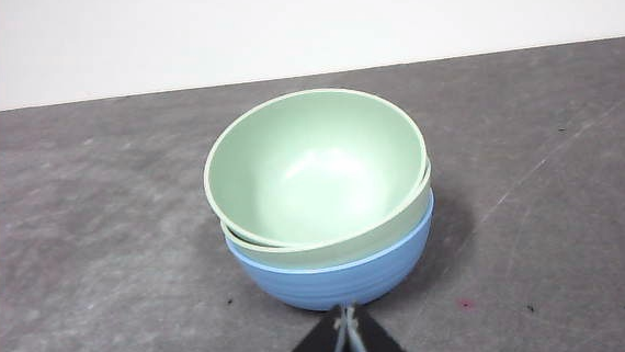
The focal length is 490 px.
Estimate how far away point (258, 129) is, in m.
0.33
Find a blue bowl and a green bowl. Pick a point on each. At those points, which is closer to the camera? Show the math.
Blue bowl: at (356, 282), depth ≈ 27.7 cm
Green bowl: at (318, 167), depth ≈ 35.9 cm
Comparison: 27.7 < 35.9
Closer to the camera: blue bowl
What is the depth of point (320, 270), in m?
0.27
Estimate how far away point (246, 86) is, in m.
0.78
